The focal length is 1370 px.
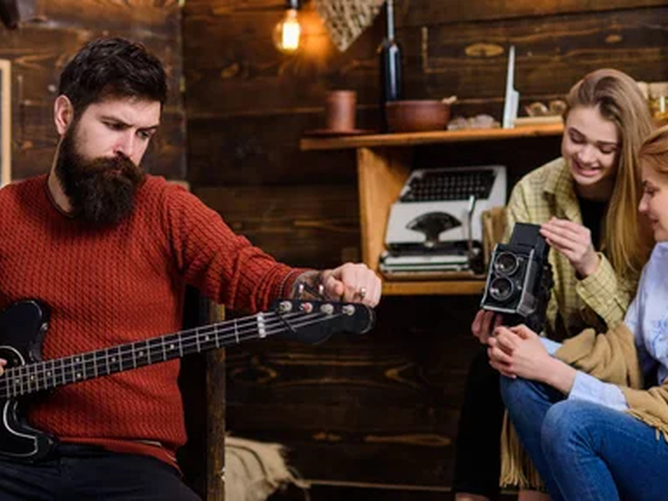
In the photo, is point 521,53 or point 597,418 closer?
point 597,418

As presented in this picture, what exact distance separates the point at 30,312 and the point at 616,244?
1408mm

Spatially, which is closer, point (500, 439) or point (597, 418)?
point (597, 418)

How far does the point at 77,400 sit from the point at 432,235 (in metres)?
1.76

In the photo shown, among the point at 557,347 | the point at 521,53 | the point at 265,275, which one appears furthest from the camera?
the point at 521,53

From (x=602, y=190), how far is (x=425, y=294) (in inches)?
47.2

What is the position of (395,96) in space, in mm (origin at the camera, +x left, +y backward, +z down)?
(-194, -4322, -485)

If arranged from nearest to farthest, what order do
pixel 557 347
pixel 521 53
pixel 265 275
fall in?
pixel 265 275 < pixel 557 347 < pixel 521 53

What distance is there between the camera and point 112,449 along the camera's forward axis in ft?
8.49

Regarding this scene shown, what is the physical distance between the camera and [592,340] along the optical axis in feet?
9.82

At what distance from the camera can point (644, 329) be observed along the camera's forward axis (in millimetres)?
2934

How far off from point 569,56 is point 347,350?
1.23m

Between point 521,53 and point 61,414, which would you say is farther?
point 521,53

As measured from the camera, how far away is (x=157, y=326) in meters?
2.68

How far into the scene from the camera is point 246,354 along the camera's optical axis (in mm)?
4803

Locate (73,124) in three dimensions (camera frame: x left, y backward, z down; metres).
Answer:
(0.51, -2.68, -0.25)

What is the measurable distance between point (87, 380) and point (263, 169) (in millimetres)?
2272

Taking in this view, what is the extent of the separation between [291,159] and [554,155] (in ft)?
3.05

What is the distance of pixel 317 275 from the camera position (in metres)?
2.45

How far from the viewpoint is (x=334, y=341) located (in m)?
4.68

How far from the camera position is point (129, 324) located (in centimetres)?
265

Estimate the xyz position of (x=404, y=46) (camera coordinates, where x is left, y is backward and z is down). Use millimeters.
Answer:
(-230, -4482, -667)

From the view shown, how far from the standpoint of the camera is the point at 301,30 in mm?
4640
